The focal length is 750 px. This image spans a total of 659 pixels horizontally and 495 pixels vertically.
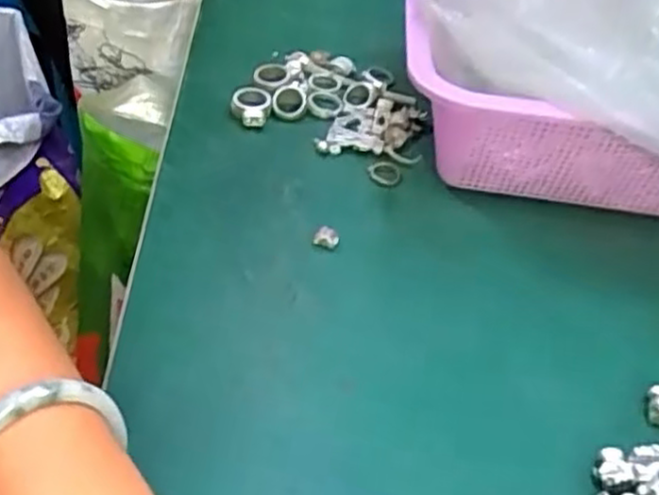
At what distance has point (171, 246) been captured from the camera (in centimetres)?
39.4

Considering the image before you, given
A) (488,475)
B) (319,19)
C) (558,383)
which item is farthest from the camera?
(319,19)

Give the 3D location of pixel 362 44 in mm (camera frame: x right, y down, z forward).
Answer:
(25, -158, 581)

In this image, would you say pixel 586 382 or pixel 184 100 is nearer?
pixel 586 382

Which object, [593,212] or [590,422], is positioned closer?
[590,422]

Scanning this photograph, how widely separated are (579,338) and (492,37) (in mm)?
160

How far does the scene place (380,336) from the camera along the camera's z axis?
0.363m

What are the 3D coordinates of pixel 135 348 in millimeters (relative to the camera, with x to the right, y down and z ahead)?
(-92, 47, 348)

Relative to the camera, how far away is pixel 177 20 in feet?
2.415

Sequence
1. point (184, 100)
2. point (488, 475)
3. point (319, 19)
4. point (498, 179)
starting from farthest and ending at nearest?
point (319, 19) → point (184, 100) → point (498, 179) → point (488, 475)

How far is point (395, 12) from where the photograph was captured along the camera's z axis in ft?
1.990

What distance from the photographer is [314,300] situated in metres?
0.379

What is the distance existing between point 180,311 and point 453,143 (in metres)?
0.170

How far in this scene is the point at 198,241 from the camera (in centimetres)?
39.9

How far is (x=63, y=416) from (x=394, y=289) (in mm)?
188

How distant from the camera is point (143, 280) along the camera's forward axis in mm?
377

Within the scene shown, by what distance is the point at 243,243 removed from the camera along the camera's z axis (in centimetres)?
40.2

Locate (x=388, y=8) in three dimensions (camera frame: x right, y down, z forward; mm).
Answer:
(48, -197, 618)

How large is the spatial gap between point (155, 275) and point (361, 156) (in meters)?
0.156

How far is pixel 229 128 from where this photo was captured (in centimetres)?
47.5

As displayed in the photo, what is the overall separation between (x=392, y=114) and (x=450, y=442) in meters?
0.230

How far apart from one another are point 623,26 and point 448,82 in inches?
3.35

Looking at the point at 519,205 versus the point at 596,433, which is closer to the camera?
the point at 596,433
